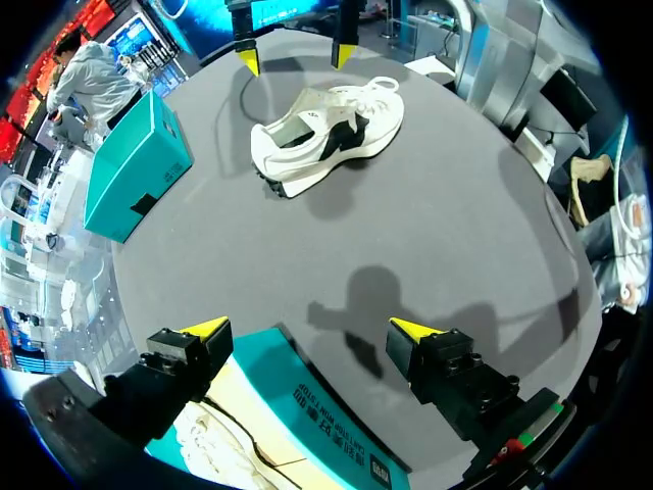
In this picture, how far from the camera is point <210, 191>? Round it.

The depth is 38 cm.

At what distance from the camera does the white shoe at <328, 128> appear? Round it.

The depth is 26 cm.

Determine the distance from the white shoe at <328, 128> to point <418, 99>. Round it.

Just about 29 cm.

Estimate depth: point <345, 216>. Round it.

Depth: 32 cm.

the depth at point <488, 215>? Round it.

Maybe 28 cm.

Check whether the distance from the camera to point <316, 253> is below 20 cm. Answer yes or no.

No

